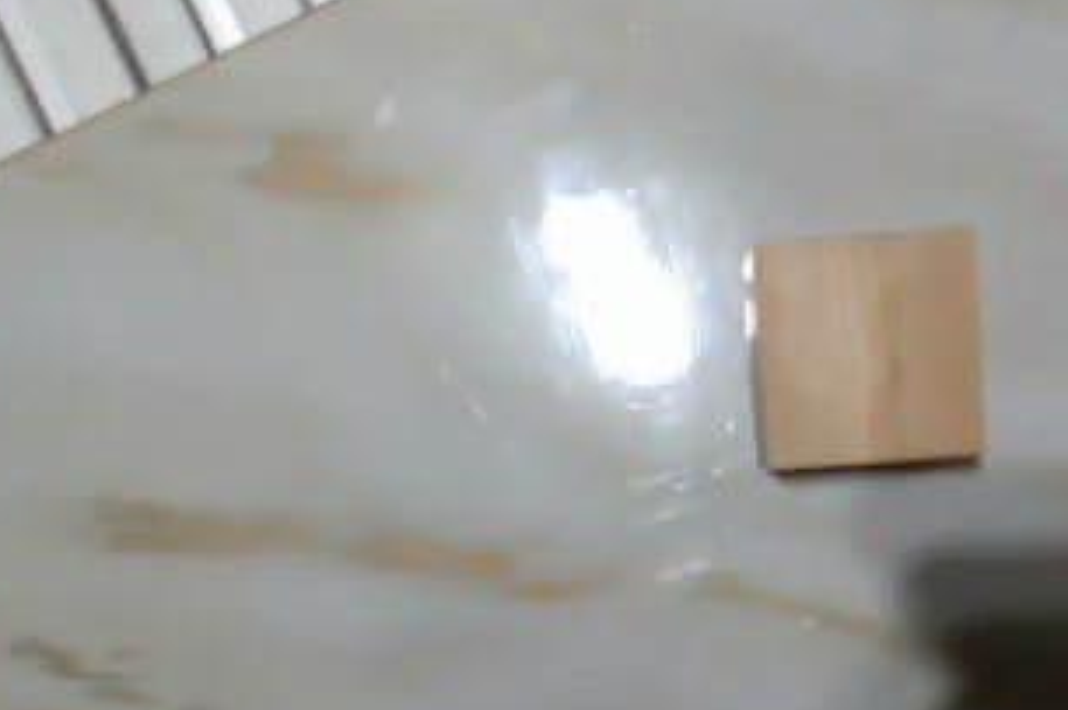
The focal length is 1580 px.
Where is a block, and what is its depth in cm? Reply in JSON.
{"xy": [866, 299], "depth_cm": 34.3}
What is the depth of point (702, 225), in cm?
39.1
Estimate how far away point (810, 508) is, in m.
0.396
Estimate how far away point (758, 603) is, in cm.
39.8
